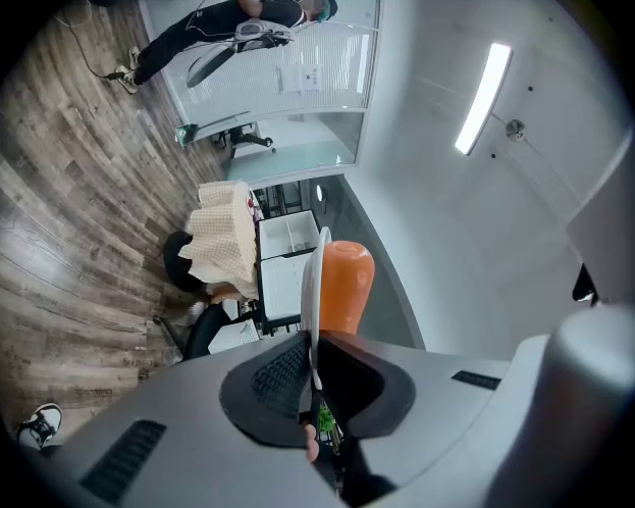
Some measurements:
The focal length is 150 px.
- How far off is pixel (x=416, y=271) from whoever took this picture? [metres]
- 1.548 m.
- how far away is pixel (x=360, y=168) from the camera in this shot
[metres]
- 2.283 m.
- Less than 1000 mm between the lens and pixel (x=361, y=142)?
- No.
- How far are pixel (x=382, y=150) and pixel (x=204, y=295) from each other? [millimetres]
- 2962 mm.
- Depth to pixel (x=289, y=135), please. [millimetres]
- 2477 mm.
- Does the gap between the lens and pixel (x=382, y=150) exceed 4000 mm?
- No.
